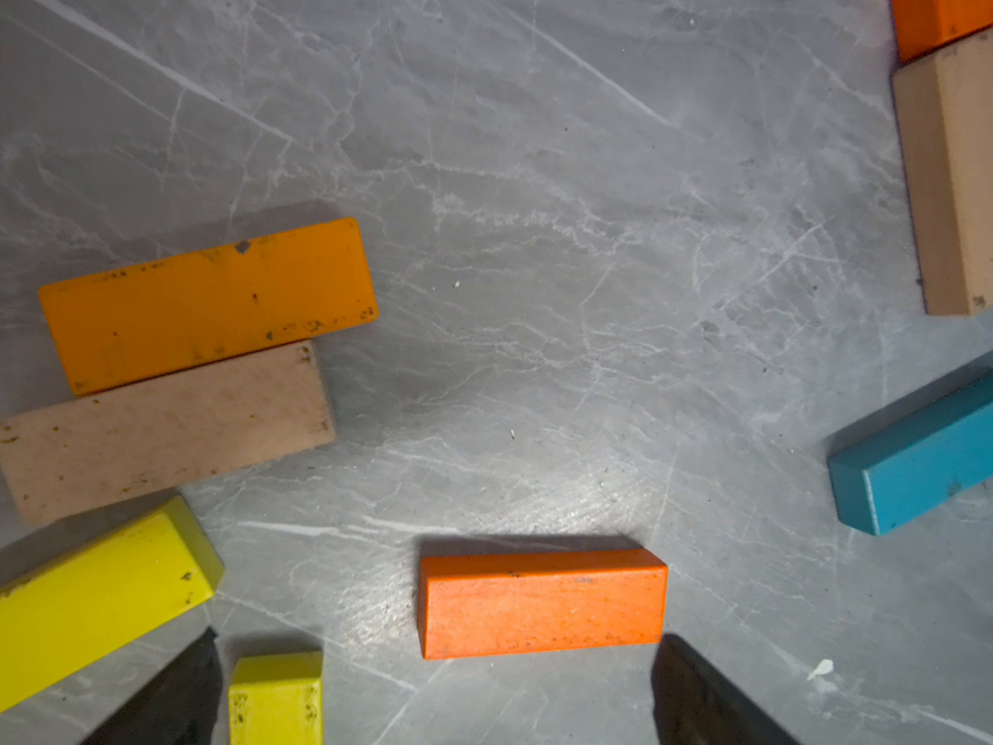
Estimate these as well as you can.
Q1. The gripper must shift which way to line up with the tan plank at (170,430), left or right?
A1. left

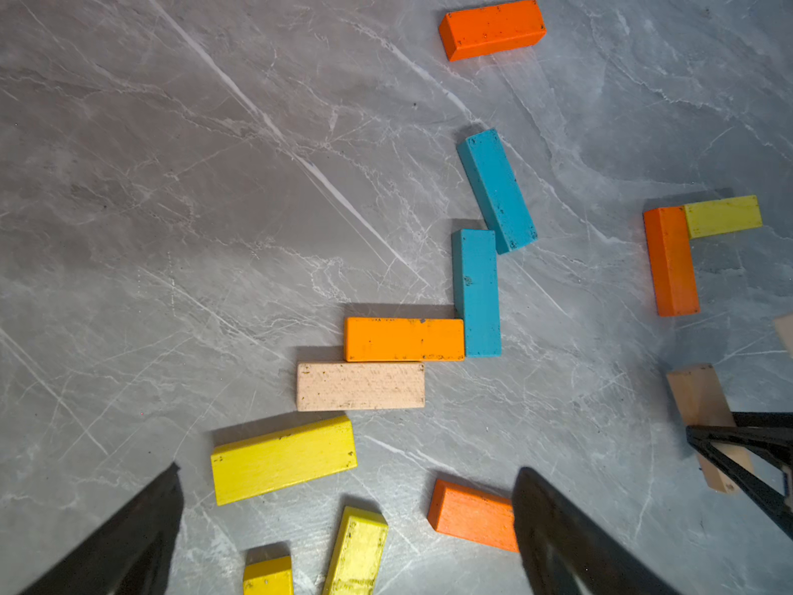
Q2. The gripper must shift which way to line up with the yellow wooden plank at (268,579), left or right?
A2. left

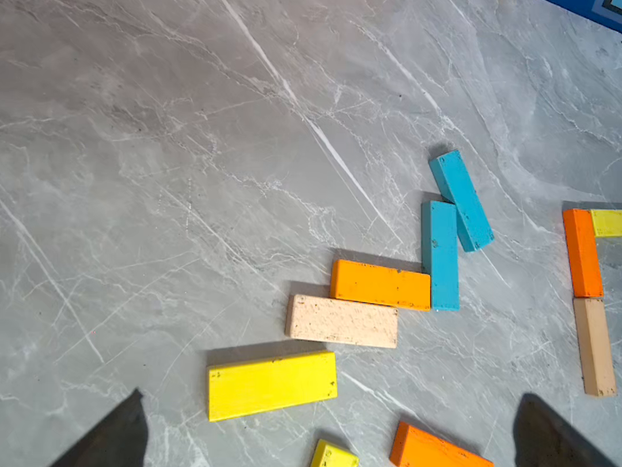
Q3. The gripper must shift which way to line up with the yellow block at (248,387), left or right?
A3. left

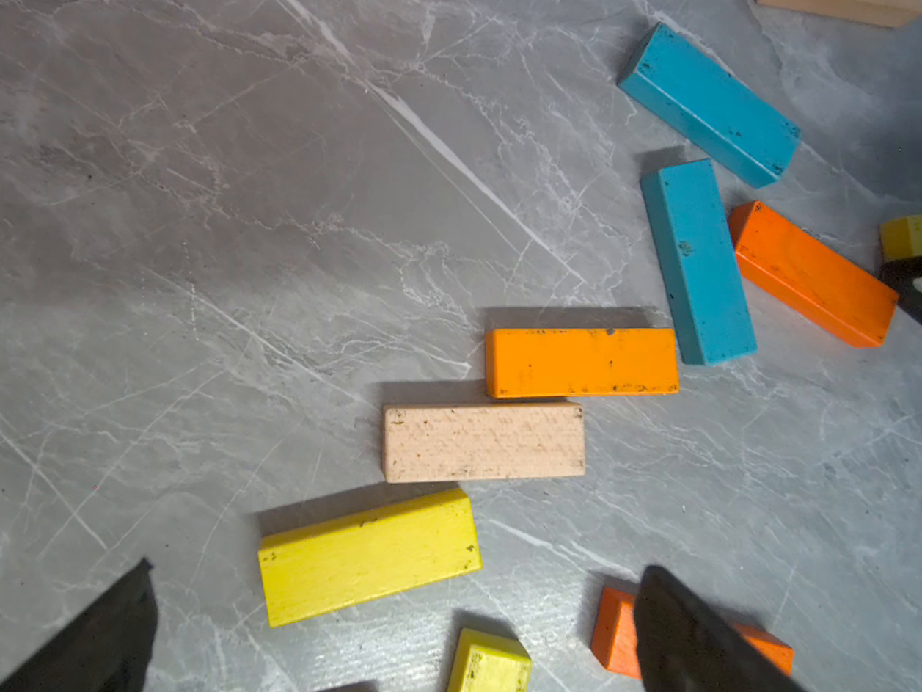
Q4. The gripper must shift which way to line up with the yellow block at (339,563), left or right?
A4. left

